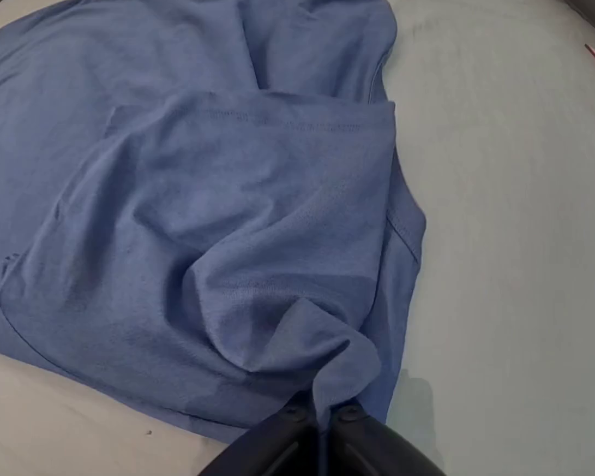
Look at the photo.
### Let me know the depth of pixel (391, 81). Give it in meters. A rough figure will do.
0.21

### Let me know the depth of pixel (262, 35). Give it in meters. A rough figure will do.
0.22

### Let me know the depth of pixel (190, 68). Give it in meters. A rough figure will do.
0.19

### Let me know the depth of pixel (66, 281). Give it in meters. A rough figure will do.
0.13

### Let me know the depth of pixel (540, 363). Give it in meters. A rough figure will do.
0.13

### Let me know the depth of pixel (389, 371). Give it in meters. A rough figure will do.
0.12

### How far are pixel (262, 35) and pixel (540, 363) from each other, in meters? A rough figure will do.
0.30

